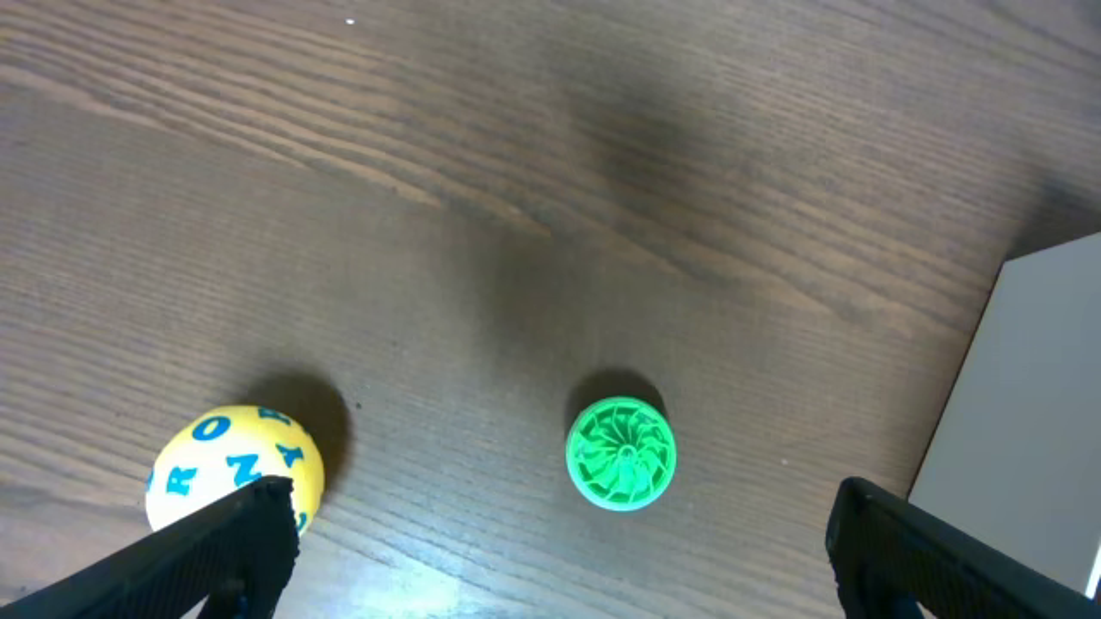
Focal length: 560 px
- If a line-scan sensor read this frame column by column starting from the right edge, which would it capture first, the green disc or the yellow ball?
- The green disc.
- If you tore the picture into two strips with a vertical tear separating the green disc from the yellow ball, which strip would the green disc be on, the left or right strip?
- Right.
